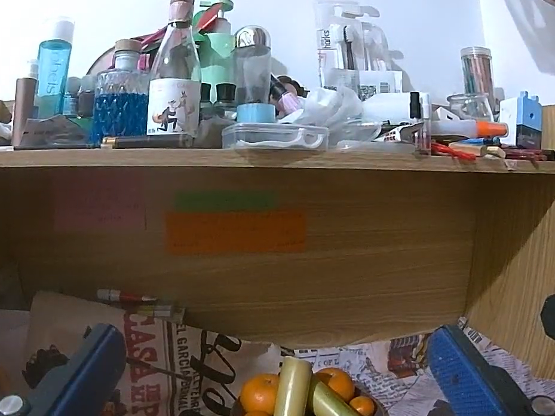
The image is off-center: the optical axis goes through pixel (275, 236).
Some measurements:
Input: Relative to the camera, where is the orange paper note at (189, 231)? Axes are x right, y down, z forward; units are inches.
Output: (-5.0, 0.6, 20.5)
